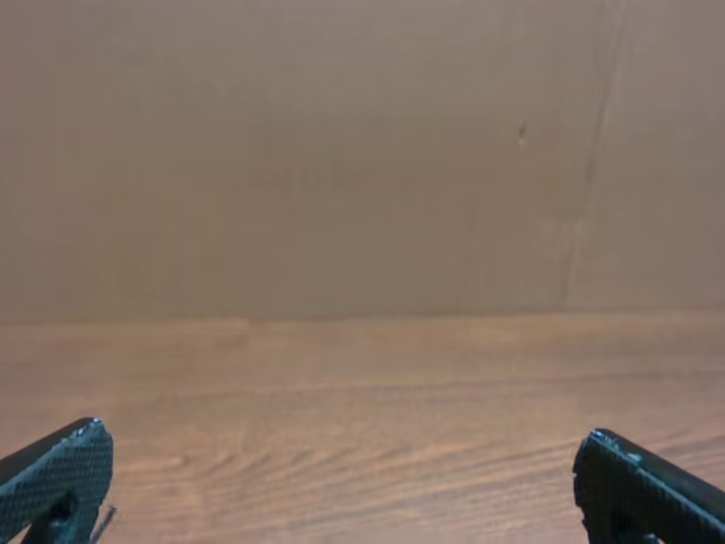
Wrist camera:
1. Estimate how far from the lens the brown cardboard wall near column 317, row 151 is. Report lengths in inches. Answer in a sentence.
The distance between the lens and the brown cardboard wall near column 317, row 151 is 21.7 in.
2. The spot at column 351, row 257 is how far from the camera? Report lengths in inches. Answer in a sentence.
Relative to the camera, the spot at column 351, row 257 sits at a depth of 24.1 in.
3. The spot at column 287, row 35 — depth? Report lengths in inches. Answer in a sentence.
Judging by eye, the spot at column 287, row 35 is 19.6 in from the camera.
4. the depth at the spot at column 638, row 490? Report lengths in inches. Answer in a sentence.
The image puts the spot at column 638, row 490 at a depth of 3.0 in.
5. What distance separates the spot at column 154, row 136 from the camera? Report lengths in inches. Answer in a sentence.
Judging by eye, the spot at column 154, row 136 is 20.5 in from the camera.
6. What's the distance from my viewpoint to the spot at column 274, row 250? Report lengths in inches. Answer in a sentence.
The z-distance from the camera to the spot at column 274, row 250 is 23.3 in.
